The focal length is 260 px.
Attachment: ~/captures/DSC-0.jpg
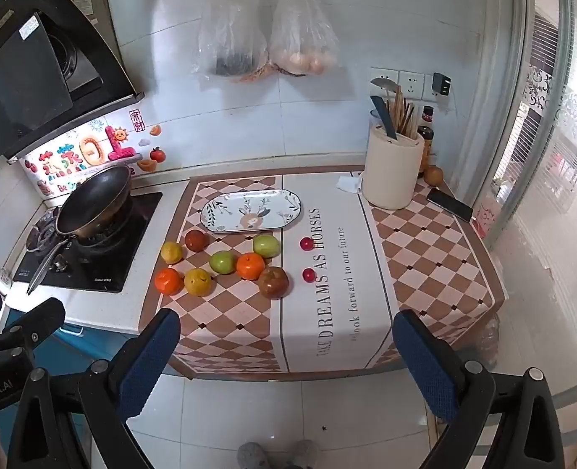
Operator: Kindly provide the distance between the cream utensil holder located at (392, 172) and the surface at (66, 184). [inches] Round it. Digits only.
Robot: 51
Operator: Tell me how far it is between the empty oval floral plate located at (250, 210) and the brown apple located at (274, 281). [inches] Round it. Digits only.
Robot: 11
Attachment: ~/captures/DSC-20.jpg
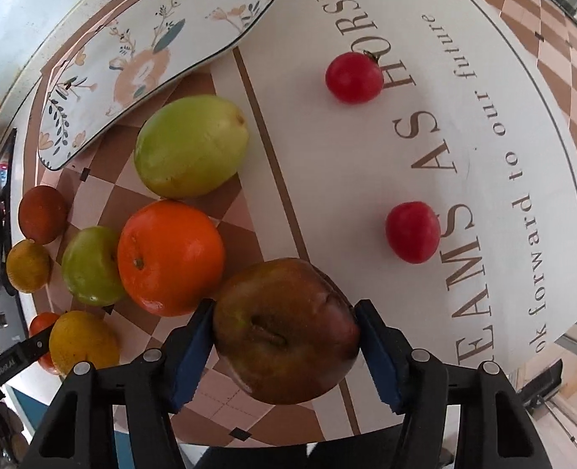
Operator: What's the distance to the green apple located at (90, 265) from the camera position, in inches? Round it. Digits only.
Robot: 5
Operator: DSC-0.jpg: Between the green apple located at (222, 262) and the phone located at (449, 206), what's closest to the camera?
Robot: green apple
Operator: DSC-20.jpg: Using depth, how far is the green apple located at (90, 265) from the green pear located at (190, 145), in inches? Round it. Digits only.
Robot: 4
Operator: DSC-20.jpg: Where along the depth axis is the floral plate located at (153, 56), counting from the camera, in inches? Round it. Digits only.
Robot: 6
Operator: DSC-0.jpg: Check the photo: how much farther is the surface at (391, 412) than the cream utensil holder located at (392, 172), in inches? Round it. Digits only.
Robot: 13
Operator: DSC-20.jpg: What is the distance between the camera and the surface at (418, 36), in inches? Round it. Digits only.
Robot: 5
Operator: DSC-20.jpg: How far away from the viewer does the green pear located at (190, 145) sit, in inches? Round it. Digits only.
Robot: 4
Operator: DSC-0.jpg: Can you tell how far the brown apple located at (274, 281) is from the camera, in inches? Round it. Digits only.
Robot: 20
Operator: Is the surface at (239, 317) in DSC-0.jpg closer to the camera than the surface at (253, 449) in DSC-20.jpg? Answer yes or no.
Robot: no
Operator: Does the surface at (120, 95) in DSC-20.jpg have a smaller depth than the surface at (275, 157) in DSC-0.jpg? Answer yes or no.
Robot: yes
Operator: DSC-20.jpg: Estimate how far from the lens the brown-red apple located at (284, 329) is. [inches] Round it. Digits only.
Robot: 4
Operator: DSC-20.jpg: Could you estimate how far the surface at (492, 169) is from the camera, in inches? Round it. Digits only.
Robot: 5
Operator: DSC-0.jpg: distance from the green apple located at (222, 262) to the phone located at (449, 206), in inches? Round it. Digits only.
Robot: 27
